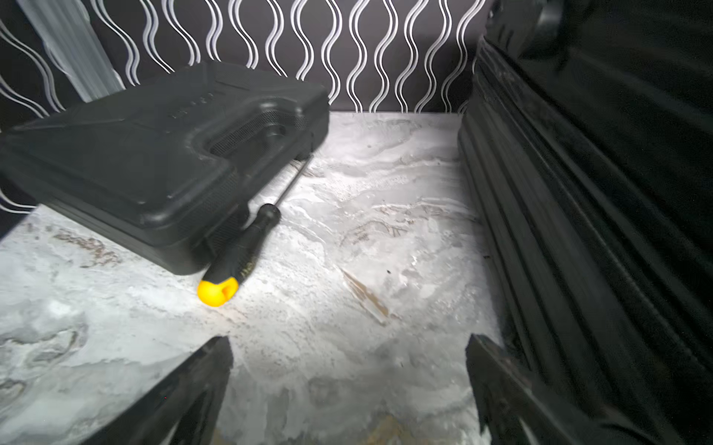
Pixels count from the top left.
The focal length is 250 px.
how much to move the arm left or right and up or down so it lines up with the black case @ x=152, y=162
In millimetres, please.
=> left by 139, up by 40
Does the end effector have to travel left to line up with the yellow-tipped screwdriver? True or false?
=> true
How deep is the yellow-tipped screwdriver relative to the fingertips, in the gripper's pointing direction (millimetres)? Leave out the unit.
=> 76
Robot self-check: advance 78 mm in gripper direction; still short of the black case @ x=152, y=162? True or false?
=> true
